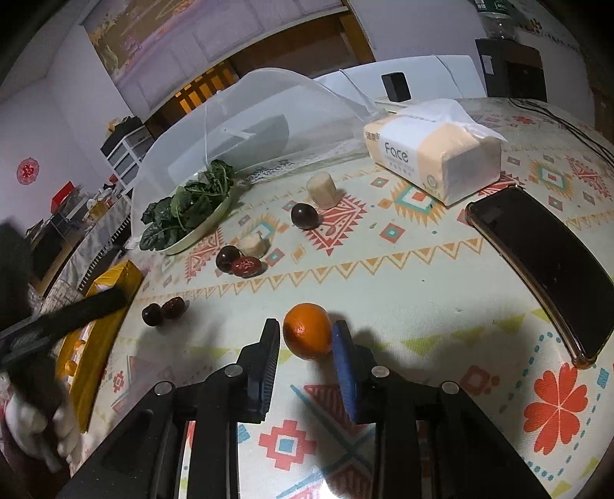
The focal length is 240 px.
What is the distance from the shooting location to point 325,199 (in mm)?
240

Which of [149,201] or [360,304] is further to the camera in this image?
[149,201]

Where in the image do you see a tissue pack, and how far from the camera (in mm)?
(430, 153), 155 mm

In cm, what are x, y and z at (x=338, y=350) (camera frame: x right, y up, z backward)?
(1.5, -3.6, -9.5)

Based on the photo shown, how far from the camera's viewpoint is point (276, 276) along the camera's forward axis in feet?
0.696

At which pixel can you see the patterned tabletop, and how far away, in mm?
(422,291), 142 mm

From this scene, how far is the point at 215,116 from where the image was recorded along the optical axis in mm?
378

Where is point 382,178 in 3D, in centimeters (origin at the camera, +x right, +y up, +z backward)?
(9.1, 10.1, -25.1)

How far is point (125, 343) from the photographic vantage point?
24.9cm

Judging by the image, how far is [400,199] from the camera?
0.214m

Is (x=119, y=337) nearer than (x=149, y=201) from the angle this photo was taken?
Yes

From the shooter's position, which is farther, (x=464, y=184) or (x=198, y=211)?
(x=198, y=211)

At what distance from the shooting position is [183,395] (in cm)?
6.6

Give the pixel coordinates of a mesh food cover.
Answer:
(246,115)

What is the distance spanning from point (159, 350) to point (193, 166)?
45.4 cm

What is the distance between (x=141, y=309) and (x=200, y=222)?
16.1 cm

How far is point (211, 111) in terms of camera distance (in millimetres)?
382

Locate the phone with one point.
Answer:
(545, 265)

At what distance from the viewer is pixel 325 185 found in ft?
0.760

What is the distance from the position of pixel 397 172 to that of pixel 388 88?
1.047 feet

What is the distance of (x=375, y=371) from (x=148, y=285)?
37.6 centimetres

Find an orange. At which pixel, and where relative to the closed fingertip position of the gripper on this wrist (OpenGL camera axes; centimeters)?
(308,336), offset (0.1, 0.0, 1.1)
